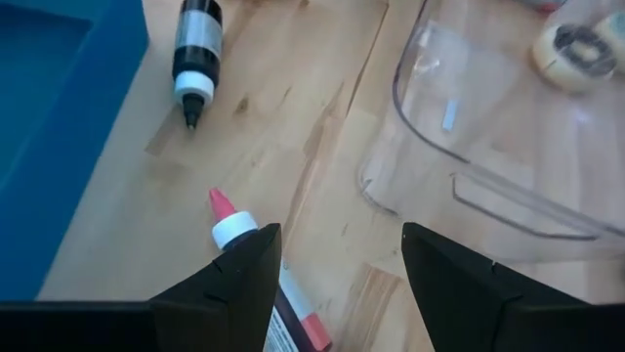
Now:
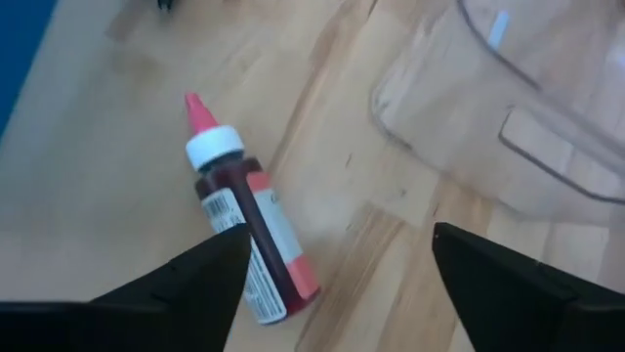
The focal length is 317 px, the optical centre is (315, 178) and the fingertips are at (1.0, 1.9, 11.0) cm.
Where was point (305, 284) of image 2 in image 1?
[318, 338]
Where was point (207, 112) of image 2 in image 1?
[227, 202]
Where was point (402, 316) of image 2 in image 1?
out of view
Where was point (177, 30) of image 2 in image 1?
[200, 141]
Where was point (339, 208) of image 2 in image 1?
[341, 271]
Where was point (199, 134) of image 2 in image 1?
[222, 220]
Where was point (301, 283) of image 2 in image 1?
[315, 338]
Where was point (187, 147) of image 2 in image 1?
[213, 230]
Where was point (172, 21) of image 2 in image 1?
[197, 133]
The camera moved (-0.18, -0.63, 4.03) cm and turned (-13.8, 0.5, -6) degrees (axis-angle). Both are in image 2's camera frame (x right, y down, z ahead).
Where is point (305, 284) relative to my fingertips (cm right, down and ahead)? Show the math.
In image 1: (318, 338)
Lens distortion: small
With the camera's turn undone = (318, 338) rotated by (13.8, -0.5, 6) degrees = (304, 251)
Parallax in y = 251 − 284 = -33 px
Pixels from centre = 251 − 178 = 73 px
Depth = (focal length × move down − pixels from centre × move ahead) / parallax = (317 × (-0.63) − 73 × 4.03) / (-33) = (-199.71 − 294.19) / (-33) = -493.9 / (-33) = 15.0 cm
Right of the camera = (x − centre x) × depth / focal length = (305 − 315) × 15.0 / 317 = -0.5 cm
Down from the camera = (y − centre y) × depth / focal length = (284 − 178) × 15.0 / 317 = 5.0 cm
From the fingertips = (right, down, depth) − fingertips = (-0.5, 5.0, 15.0) − (1.0, 1.9, 11.0) = (-1.5, 3.1, 4.0) cm
Is that point where the fingertips would close? no
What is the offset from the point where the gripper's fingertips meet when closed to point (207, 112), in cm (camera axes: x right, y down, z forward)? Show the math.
In image 1: (227, 202)
Lens distortion: small
With the camera's turn undone = (227, 202) rotated by (13.8, -0.5, 6) degrees = (225, 115)
Parallax in x = 225 − 207 = 18 px
Pixels from centre = 225 − 315 = -90 px
Depth = (focal length × move right − pixels from centre × move ahead) / parallax = (317 × (-0.18) − (-90) × 4.03) / 18 = (-57.06 − (-362.7)) / 18 = 305.64 / 18 = 17.0 cm
Right of the camera = (x − centre x) × depth / focal length = (207 − 315) × 17.0 / 317 = -5.8 cm
Down from the camera = (y − centre y) × depth / focal length = (112 − 178) × 17.0 / 317 = -3.5 cm
From the fingertips = (right, down, depth) − fingertips = (-5.8, -3.5, 17.0) − (1.0, 1.9, 11.0) = (-6.8, -5.4, 6.0) cm
Is that point where the fingertips would close? no
